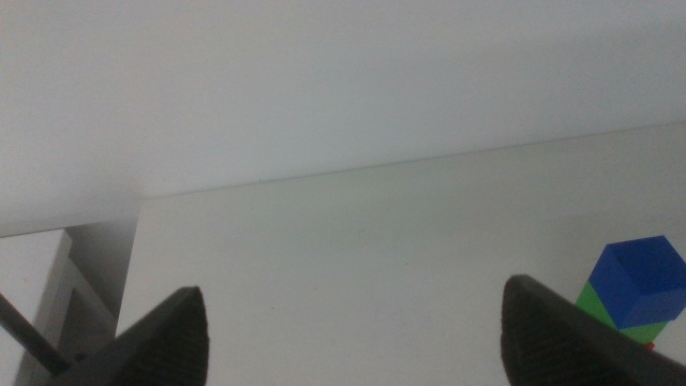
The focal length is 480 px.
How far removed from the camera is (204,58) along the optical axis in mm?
549

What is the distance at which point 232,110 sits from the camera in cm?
60.2

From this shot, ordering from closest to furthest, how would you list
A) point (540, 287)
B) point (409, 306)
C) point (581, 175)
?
point (540, 287) → point (409, 306) → point (581, 175)

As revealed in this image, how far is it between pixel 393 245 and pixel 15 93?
46.9 cm

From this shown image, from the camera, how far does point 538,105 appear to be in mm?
668

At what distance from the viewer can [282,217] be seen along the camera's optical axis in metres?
0.65

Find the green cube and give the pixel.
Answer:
(591, 302)

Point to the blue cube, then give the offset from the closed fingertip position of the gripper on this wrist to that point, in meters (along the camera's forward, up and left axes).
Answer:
(641, 281), offset (0.260, -0.037, -0.229)

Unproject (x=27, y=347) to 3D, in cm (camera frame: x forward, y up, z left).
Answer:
(48.0, -15.3, 31.1)

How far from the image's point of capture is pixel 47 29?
0.50 meters

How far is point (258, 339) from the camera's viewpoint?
1.728 ft

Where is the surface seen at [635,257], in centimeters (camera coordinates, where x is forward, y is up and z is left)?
(39.4, -5.2, -23.6)

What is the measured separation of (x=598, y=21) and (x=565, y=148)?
0.597 feet

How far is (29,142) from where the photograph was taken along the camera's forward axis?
1.950ft

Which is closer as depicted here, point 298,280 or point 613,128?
point 298,280

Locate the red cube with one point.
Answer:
(651, 345)

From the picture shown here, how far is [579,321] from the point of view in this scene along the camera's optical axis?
0.09 meters

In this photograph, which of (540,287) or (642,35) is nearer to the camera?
(540,287)

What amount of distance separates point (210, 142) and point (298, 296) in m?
0.23

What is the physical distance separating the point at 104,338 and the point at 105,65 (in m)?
0.43
